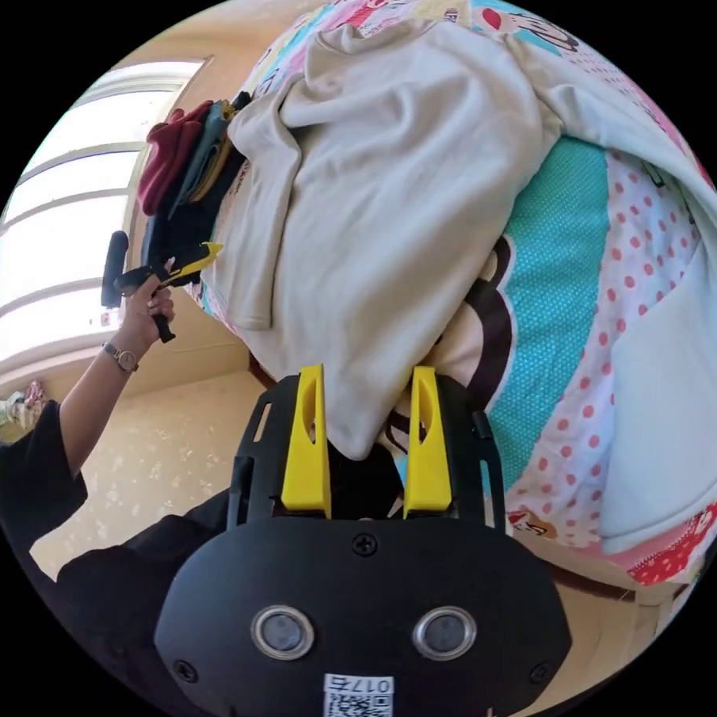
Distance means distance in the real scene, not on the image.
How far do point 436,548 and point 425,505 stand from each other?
0.056ft

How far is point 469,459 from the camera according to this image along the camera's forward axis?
0.219 feet

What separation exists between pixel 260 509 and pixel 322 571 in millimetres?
29

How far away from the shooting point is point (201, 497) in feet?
2.270

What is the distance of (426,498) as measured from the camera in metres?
0.057

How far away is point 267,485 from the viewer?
6.1 cm

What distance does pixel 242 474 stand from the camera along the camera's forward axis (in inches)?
2.54

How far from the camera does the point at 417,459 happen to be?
0.069 meters

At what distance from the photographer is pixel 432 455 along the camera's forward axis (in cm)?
7.0

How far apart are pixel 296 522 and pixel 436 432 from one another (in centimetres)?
5.7

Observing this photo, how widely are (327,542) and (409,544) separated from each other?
0.020 metres

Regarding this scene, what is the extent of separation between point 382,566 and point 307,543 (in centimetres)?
1.9

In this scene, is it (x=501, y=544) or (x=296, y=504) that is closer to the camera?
(x=501, y=544)

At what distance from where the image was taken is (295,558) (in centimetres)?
3.8

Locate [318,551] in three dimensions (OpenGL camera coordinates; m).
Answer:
(-0.010, -0.045, -0.040)

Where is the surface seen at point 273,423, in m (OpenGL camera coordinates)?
(-0.034, -0.025, -0.082)

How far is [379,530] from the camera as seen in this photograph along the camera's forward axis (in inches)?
1.74

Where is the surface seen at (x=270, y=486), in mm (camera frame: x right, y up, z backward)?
(-29, -41, -61)
